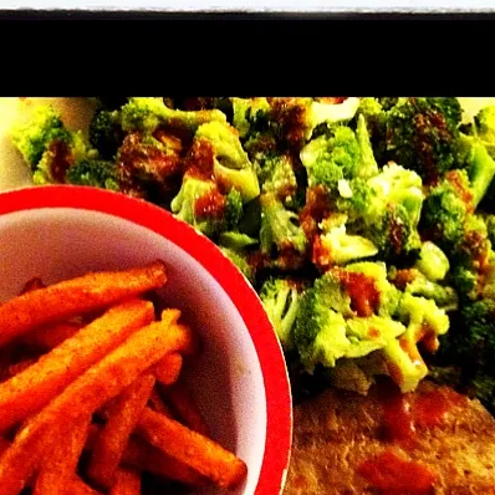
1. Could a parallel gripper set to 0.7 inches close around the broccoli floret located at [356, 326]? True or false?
false
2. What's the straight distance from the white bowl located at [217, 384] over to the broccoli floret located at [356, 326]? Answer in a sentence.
The estimated distance from the broccoli floret located at [356, 326] to the white bowl located at [217, 384] is 2 inches.
